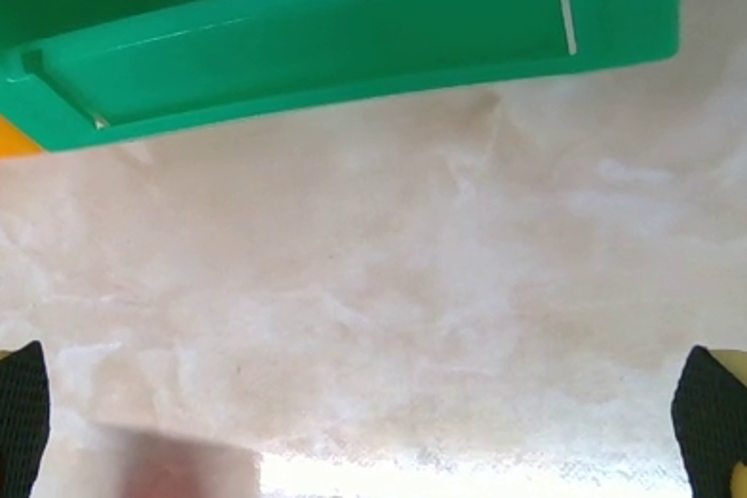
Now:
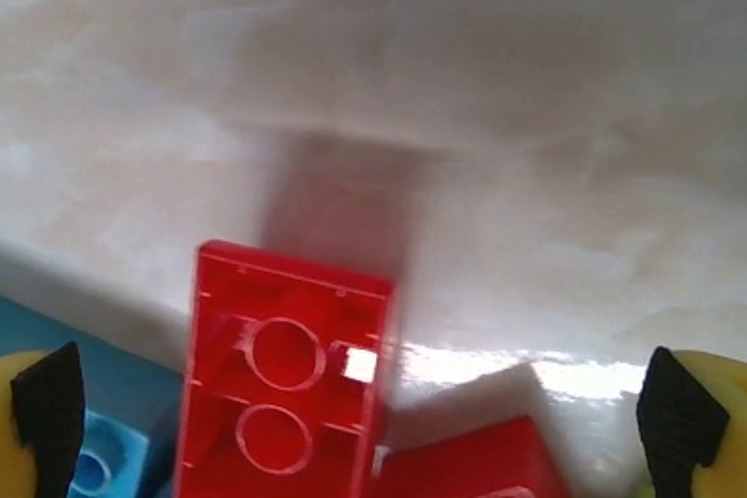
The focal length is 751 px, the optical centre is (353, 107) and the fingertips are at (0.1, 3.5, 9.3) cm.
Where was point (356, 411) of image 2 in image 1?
out of view
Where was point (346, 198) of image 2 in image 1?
[170, 478]
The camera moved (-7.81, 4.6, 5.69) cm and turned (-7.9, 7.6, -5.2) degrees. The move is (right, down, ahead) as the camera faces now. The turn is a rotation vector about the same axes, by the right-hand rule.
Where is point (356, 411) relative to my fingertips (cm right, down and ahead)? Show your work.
Match in image 1: out of view, so can't triangulate
Depth by eye ≈ 12.2 cm
Right of the camera = (x − centre x) × depth / focal length = (356 − 353) × 12.2 / 751 = 0.0 cm
Down from the camera = (y − centre y) × depth / focal length = (411 − 107) × 12.2 / 751 = 4.9 cm
From the fingertips = (right, down, depth) − fingertips = (0.0, 4.9, 12.2) − (0.1, 3.5, 9.3) = (-0.1, 1.4, 2.9) cm
Between the fingers? no
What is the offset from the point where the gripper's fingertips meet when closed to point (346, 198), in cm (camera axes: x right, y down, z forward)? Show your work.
Match in image 1: (170, 478)
Lens distortion: small
With the camera's turn undone = (170, 478) rotated by (7.9, -7.6, 5.2) degrees = (45, 348)
Parallax in x = 45 − 346 = -301 px
Pixels from centre = 45 − 353 = -308 px
Depth = (focal length × move right − pixels from centre × move ahead) / parallax = (751 × (-7.81) − (-308) × 5.69) / (-301) = (-5865.31 − (-1752.52)) / (-301) = -4112.79 / (-301) = 13.7 cm
Right of the camera = (x − centre x) × depth / focal length = (346 − 353) × 13.7 / 751 = -0.1 cm
Down from the camera = (y − centre y) × depth / focal length = (198 − 107) × 13.7 / 751 = 1.7 cm
From the fingertips = (right, down, depth) − fingertips = (-0.1, 1.7, 13.7) − (0.1, 3.5, 9.3) = (-0.2, -1.8, 4.4) cm
Between the fingers? no
